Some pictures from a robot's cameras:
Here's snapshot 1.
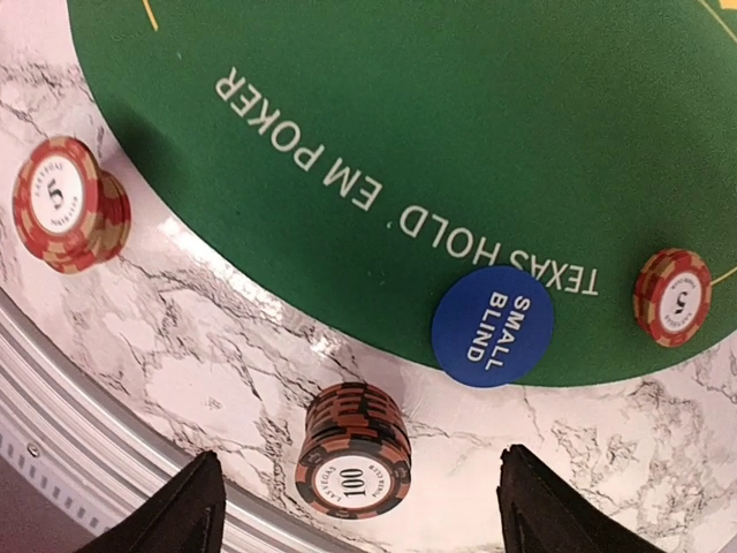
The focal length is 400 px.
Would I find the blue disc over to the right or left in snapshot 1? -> right
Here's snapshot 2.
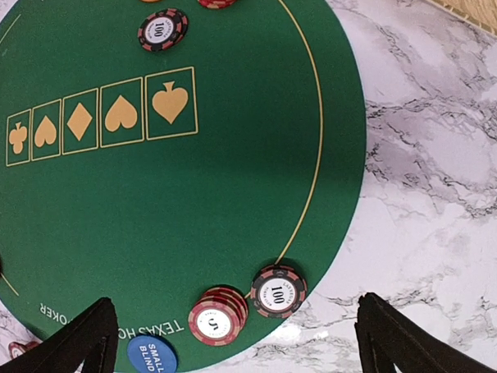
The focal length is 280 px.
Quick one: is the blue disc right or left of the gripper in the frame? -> left
